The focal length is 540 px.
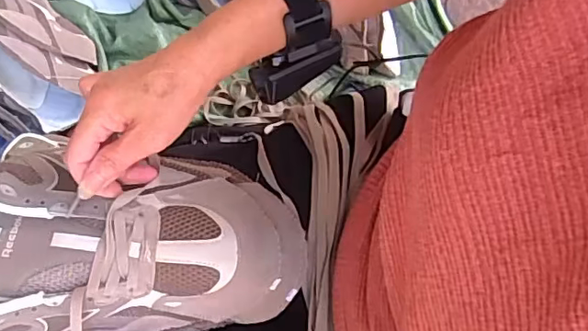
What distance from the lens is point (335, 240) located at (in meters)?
0.433

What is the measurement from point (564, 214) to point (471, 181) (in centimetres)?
3.8

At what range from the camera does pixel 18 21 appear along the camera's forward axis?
2.047 feet

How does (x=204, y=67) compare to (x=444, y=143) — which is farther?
(x=204, y=67)

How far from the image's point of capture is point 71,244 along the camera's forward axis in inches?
14.32

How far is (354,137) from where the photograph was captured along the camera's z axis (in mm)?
456

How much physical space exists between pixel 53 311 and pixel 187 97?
0.576 ft

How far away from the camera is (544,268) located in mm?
229

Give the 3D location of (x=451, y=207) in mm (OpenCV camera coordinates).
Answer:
(67, 17, 263)

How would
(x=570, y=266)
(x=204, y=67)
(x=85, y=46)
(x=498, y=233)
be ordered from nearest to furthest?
(x=570, y=266)
(x=498, y=233)
(x=204, y=67)
(x=85, y=46)

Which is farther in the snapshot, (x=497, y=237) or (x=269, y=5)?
(x=269, y=5)

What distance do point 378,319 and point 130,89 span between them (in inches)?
8.88

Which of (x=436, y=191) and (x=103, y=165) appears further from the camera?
(x=103, y=165)

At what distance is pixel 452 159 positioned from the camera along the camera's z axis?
26.0 cm

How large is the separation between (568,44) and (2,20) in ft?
2.032

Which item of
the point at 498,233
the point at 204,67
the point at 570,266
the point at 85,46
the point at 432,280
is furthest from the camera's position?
the point at 85,46

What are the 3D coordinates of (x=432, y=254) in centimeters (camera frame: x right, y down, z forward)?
(6.2, 4.1, 27.7)

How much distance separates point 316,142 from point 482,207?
0.716 ft

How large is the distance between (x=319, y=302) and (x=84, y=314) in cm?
17.4

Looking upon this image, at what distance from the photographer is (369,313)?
0.394 metres

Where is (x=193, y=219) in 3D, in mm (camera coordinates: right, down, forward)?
(-73, 38, 379)

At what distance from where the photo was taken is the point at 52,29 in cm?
66.6

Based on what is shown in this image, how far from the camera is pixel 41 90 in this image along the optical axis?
0.713 metres
